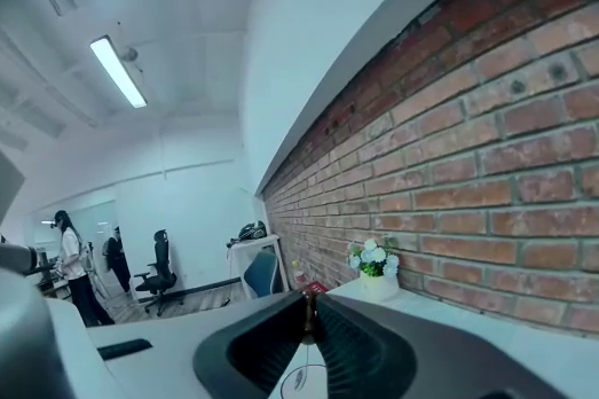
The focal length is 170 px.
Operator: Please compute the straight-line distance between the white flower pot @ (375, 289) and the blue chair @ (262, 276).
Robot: 30.4 inches
